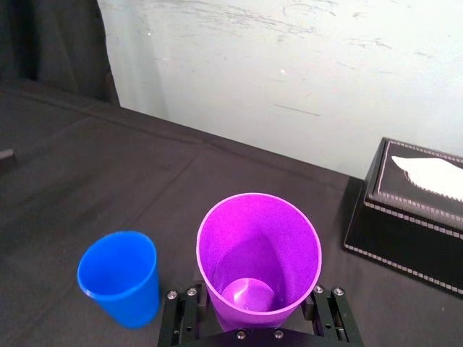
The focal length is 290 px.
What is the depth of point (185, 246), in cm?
35.1
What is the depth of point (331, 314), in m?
0.146
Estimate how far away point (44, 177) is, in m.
0.438
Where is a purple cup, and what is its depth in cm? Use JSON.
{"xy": [259, 249], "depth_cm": 18.4}
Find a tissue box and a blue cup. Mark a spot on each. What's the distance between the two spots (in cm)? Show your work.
Tissue box: at (406, 225), depth: about 28.5 cm
Blue cup: at (118, 267), depth: about 28.0 cm
Offset across the image: about 29.1 cm
Depth offset = 28.5 - 28.0 = 0.5 cm
Straight-line distance = sqrt(offset across the image^2 + depth offset^2) = sqrt(29.1^2 + 0.5^2) = 29.1 cm
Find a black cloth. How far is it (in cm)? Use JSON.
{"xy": [103, 169], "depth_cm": 45.7}
